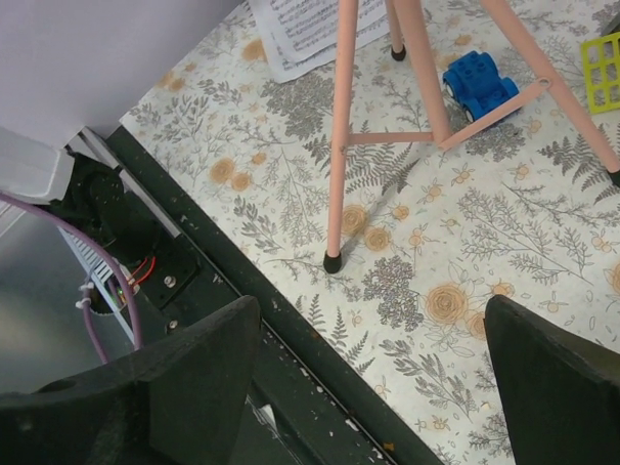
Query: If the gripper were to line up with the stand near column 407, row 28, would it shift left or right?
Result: Right.
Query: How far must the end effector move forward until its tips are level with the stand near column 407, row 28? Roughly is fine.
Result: About 269 mm.
